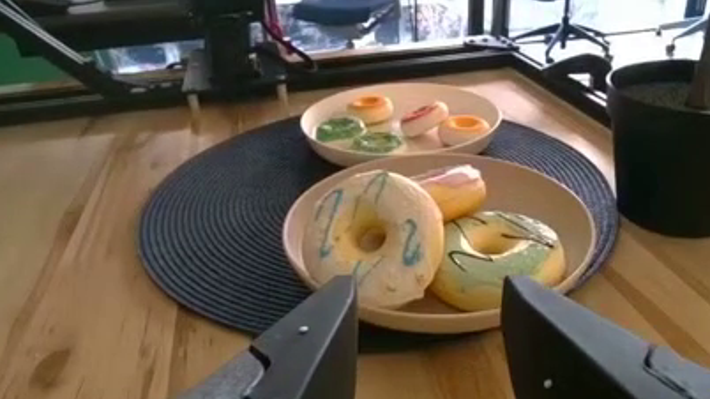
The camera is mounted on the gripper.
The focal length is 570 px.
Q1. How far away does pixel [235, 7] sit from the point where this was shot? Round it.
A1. Depth: 27 in.

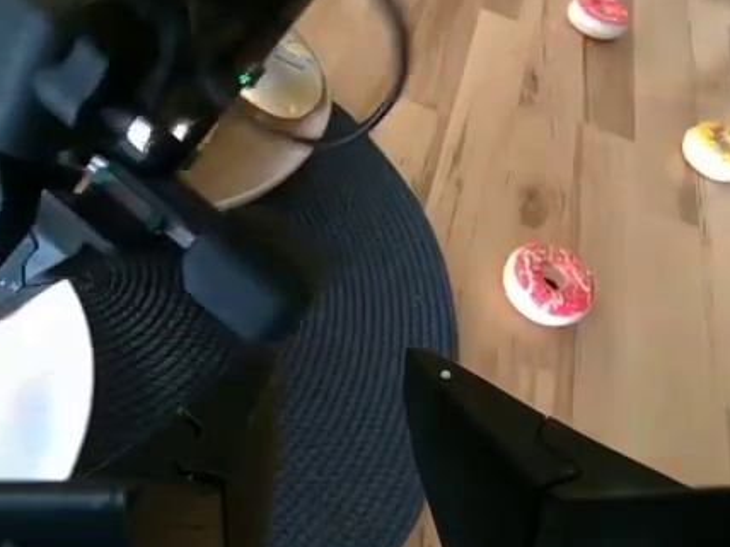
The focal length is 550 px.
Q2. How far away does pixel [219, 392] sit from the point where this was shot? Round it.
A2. Depth: 3 in.

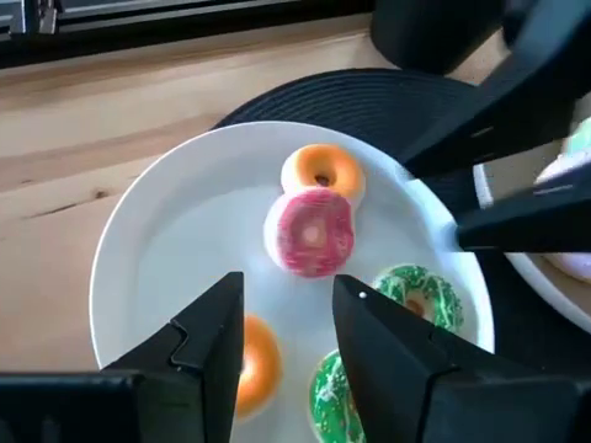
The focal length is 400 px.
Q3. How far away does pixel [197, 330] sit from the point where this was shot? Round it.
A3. Depth: 3 in.

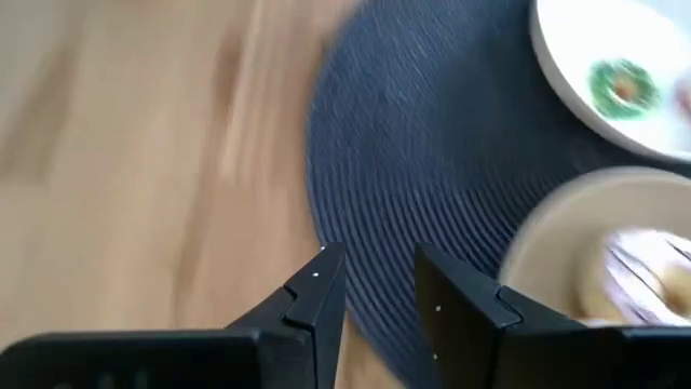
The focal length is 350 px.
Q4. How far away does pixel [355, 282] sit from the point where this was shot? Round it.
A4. Depth: 8 in.

